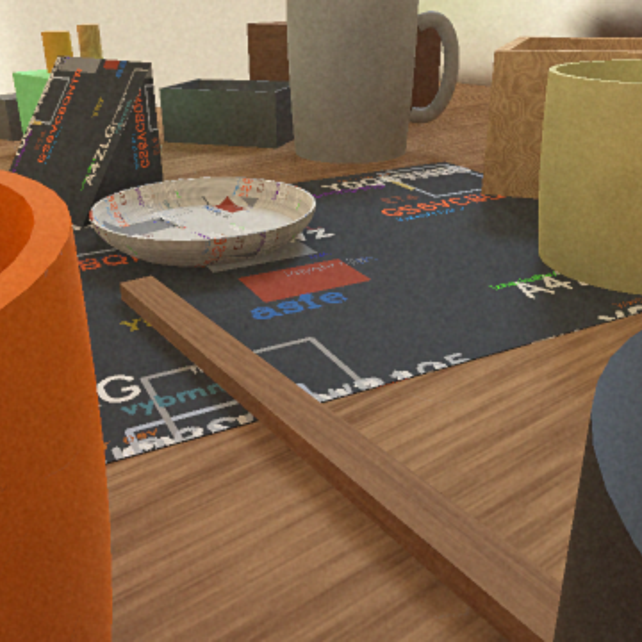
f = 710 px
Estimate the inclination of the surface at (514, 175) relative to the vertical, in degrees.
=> 0
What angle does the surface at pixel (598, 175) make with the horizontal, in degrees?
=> 87
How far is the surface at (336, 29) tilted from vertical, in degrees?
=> 1
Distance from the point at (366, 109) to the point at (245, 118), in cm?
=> 10
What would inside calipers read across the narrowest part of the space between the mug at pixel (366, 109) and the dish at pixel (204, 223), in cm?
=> 11
